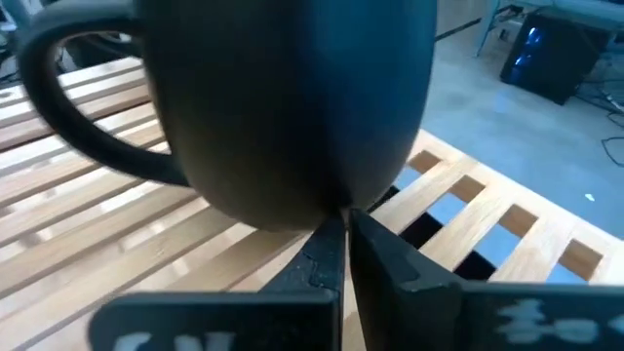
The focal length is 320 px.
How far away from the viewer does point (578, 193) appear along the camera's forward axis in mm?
1502

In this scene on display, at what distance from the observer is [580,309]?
0.112 ft

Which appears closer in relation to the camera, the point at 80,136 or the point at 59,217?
the point at 80,136

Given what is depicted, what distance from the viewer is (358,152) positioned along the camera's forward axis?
9.6cm

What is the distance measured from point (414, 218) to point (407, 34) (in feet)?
0.29

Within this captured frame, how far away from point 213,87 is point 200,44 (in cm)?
1.1

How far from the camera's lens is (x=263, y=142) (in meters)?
0.09

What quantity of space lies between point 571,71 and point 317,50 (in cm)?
254.5

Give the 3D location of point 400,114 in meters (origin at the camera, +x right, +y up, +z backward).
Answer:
(0.027, 0.019, -0.097)

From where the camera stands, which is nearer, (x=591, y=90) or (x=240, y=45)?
(x=240, y=45)

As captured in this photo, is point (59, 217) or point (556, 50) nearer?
point (59, 217)

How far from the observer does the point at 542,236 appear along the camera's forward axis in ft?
0.47

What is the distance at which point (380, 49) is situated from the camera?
82mm

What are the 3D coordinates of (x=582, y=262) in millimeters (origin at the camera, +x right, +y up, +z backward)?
(120, -39, -139)

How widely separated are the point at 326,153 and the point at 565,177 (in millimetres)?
1953

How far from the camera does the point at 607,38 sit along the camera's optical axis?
1.78 metres

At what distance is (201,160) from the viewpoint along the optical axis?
9.9cm
